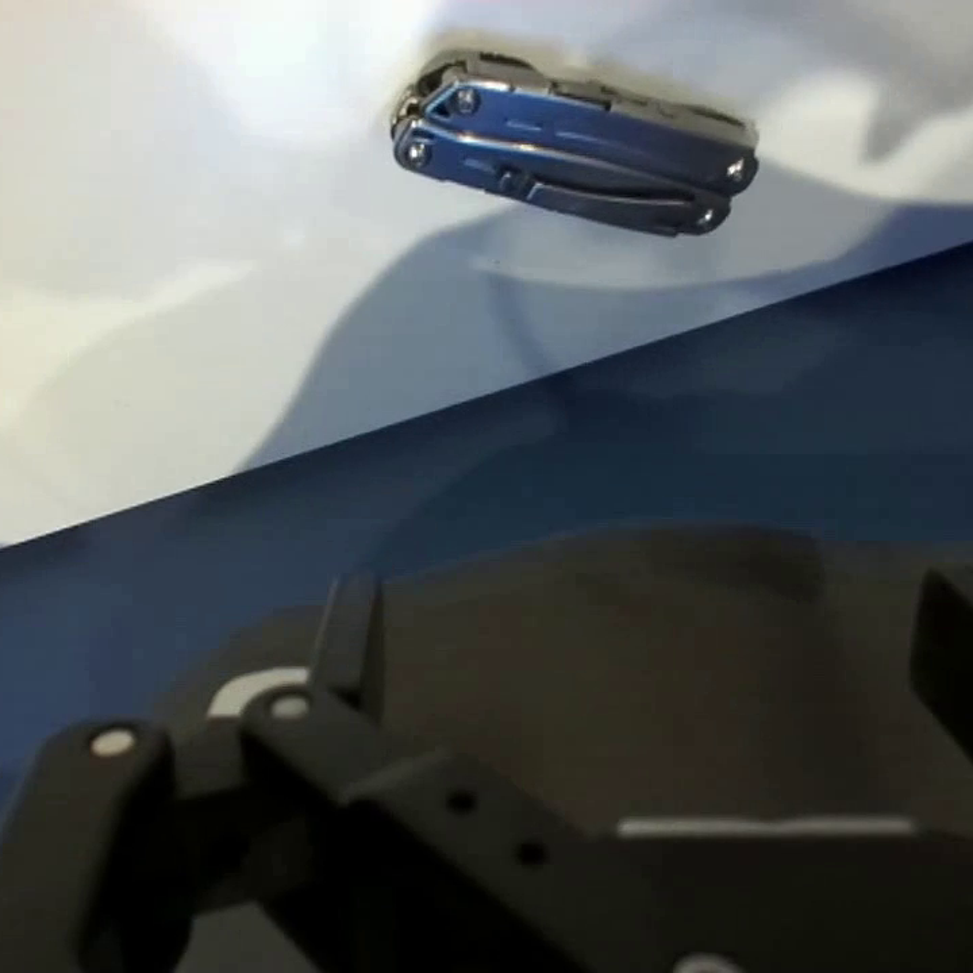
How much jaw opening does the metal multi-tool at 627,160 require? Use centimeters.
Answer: around 3.6 centimeters
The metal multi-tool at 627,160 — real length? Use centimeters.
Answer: around 9.8 centimeters
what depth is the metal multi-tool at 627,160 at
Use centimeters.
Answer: around 26.5 centimeters
